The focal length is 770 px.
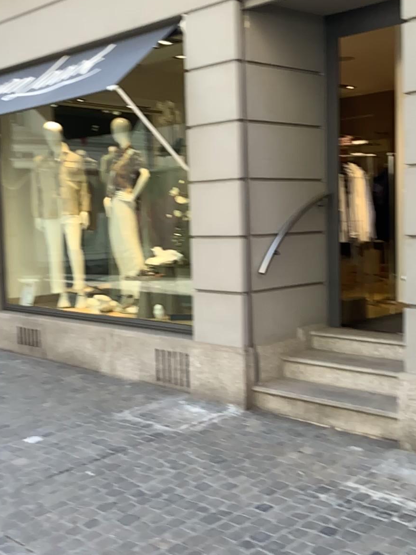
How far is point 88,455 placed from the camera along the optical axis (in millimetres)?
4603

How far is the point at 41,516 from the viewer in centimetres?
378

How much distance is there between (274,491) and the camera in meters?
3.96

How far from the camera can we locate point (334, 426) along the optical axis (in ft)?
16.2

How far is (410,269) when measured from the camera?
4.44 metres
